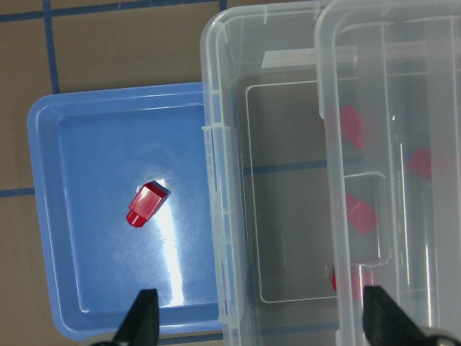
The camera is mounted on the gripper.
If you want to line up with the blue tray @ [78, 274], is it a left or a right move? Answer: Left!
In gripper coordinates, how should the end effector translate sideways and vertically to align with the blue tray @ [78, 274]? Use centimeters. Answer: Move 23.4 centimeters left and 12.0 centimeters down.
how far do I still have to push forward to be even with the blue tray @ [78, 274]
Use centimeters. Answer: The blue tray @ [78, 274]: 30.2 centimeters.
